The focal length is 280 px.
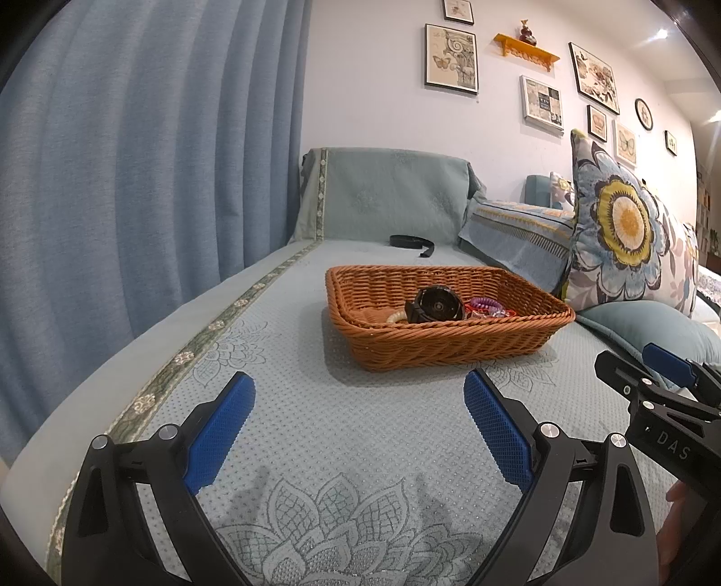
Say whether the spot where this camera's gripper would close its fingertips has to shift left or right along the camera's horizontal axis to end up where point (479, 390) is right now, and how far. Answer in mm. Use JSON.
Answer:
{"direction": "right", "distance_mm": 45}

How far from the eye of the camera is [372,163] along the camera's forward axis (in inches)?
45.36

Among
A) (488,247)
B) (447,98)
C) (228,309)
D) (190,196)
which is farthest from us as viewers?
(447,98)

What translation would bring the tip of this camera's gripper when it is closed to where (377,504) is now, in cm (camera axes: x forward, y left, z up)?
(0.1, -1.1, -8.8)

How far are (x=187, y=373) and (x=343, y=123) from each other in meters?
1.373

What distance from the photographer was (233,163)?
664 mm

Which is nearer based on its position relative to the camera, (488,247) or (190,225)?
(190,225)

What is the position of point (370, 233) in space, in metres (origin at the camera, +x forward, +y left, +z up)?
(1.180, -0.046, 0.279)

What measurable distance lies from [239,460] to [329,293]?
0.181 meters

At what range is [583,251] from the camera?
1.294 ft

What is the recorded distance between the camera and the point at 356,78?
112.1 centimetres

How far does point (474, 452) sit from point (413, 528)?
76mm

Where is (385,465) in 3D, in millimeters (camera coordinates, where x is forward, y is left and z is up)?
(160, -17, -112)

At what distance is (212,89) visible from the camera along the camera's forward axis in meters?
0.468

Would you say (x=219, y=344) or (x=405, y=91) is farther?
(x=405, y=91)

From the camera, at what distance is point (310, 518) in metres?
0.120

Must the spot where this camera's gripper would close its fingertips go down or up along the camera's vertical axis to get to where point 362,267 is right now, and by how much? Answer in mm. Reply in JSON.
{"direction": "up", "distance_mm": 78}

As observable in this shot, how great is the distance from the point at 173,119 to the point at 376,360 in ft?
1.880

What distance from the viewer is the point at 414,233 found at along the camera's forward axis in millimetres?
1172

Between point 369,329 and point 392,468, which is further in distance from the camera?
point 369,329

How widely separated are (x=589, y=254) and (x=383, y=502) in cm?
52.9

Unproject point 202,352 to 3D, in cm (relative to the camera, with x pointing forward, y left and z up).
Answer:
(27.9, 18.1, -6.3)

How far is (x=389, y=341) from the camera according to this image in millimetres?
220

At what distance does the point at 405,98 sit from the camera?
115.1cm

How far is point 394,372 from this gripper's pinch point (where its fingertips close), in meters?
0.143

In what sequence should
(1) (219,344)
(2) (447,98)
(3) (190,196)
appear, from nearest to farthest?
(1) (219,344) < (3) (190,196) < (2) (447,98)

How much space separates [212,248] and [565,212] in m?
0.953
